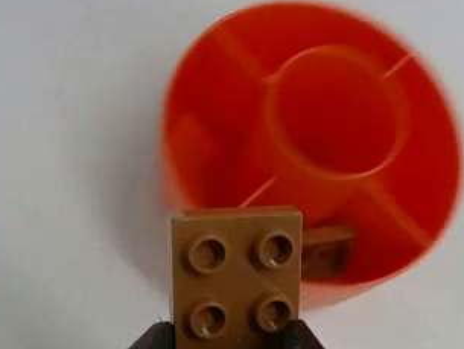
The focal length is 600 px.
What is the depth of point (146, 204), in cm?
35.5
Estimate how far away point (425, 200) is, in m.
0.303
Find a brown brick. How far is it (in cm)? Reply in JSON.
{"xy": [236, 329], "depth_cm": 14.8}
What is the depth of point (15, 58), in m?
0.362
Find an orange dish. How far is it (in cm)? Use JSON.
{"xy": [219, 93], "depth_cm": 31.4}
